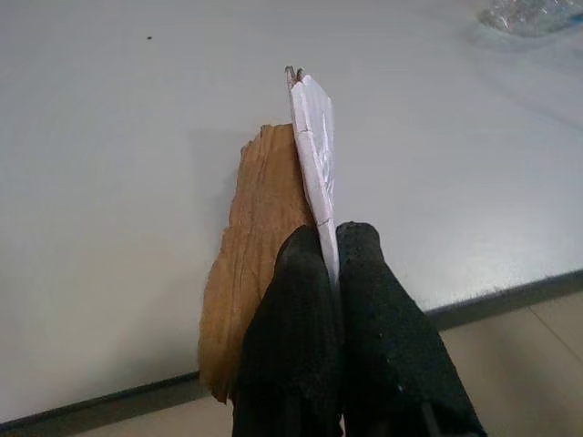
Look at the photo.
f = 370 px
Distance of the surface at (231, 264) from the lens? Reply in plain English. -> The camera is 10.7 cm from the surface at (231, 264).
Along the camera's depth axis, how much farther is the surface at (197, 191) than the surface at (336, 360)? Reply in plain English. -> 8.0 cm.
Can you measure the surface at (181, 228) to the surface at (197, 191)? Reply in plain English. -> They're about 1.8 cm apart.
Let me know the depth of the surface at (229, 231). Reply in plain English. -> It's roughly 11.6 cm from the lens.
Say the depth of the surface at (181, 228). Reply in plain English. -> Approximately 12.9 cm.
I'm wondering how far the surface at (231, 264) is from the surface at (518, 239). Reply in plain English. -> I get 10.0 cm.
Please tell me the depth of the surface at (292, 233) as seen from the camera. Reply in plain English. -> 10.4 cm, roughly.
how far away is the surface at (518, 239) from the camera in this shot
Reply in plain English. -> Depth: 13.1 cm.
